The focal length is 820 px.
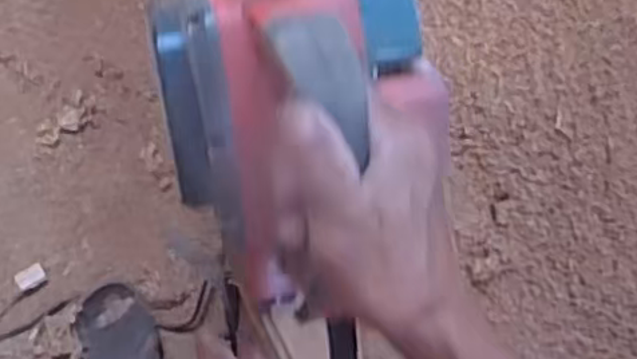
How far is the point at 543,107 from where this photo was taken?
0.816m

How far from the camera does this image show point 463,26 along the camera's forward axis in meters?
0.814

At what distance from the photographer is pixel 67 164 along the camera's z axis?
4.084 ft

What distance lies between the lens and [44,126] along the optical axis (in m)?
1.218

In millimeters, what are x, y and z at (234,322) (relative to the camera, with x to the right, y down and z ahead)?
(-60, 99, 585)

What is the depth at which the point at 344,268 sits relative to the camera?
36.7 cm

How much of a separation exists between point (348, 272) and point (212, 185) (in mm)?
121

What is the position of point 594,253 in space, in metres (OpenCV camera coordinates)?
(0.286, 0.075, 0.888)

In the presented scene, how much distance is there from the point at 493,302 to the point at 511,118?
0.769 ft

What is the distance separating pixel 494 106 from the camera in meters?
0.826

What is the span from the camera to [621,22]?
0.767m

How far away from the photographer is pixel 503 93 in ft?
2.689

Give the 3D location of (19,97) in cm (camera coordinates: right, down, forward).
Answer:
(-46.1, -12.6, 121.7)

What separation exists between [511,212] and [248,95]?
1.725 feet

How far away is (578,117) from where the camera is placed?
812 mm

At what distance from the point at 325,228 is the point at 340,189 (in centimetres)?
2.0
